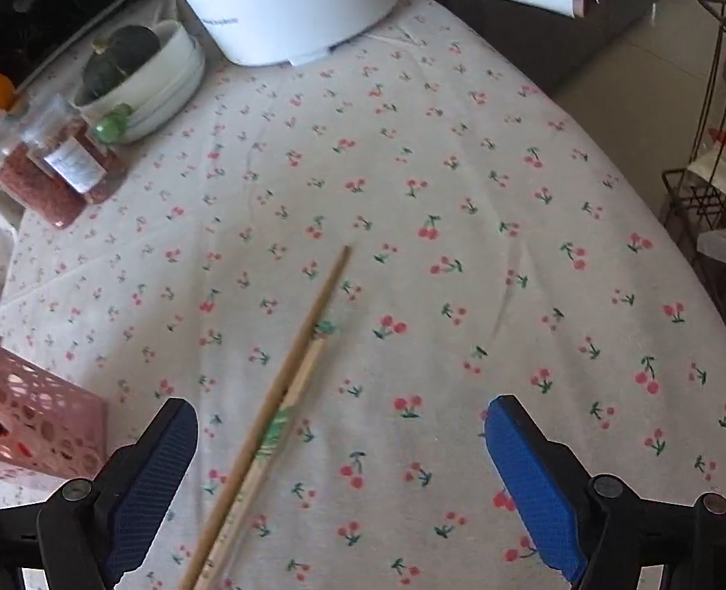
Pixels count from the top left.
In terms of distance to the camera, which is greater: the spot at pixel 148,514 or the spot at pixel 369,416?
The spot at pixel 369,416.
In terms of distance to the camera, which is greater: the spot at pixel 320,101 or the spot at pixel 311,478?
The spot at pixel 320,101.
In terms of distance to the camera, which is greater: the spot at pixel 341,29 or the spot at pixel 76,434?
The spot at pixel 341,29.
